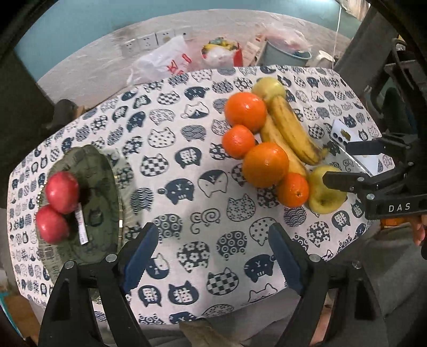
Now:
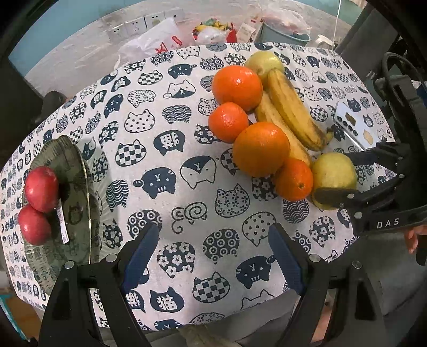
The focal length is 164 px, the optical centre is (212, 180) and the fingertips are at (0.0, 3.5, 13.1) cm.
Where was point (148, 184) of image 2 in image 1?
[170, 192]
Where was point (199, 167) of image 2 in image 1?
[213, 179]
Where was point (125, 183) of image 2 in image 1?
[150, 191]
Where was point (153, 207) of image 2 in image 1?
[174, 212]
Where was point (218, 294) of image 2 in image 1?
[229, 287]
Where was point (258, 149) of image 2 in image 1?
[262, 164]
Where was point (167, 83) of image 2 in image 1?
[184, 104]
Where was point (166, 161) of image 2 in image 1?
[185, 173]
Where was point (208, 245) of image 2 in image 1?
[220, 245]
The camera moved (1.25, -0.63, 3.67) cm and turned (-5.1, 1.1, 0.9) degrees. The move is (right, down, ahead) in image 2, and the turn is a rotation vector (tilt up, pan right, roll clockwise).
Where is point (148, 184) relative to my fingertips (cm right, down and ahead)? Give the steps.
In image 1: (170, 192)
Lens distortion: too large to triangulate
Estimated depth ≈ 17.2 cm
Right of the camera ≈ -7.1 cm
Down from the camera ≈ 0.5 cm
Offset = (right, down, depth) − fingertips = (-7.1, 0.5, 17.2) − (0.0, 3.5, 13.1) = (-7.1, -3.0, 4.1) cm
Between the fingers? no
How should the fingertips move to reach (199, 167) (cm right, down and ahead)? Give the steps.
In image 1: (213, 179)
Lens distortion: small
Without the rotation = (213, 179) rotated by (5.1, -1.1, -0.9) degrees = (210, 164)
Shift in x = 210 − 199 = 11 px
Pixels from centre = 210 − 212 = -2 px
Depth = (focal length × move right − pixels from centre × move ahead) / shift = (164 × 1.25 − (-2) × 3.67) / 11 = (205 − (-7.34)) / 11 = 212.34 / 11 = 19.3 cm
Right of the camera = (x − centre x) × depth / focal length = (199 − 212) × 19.3 / 164 = -1.5 cm
Down from the camera = (y − centre y) × depth / focal length = (167 − 180) × 19.3 / 164 = -1.5 cm
Offset = (right, down, depth) − fingertips = (-1.5, -1.5, 19.3) − (0.0, 3.5, 13.1) = (-1.5, -5.0, 6.2) cm
Between the fingers? no
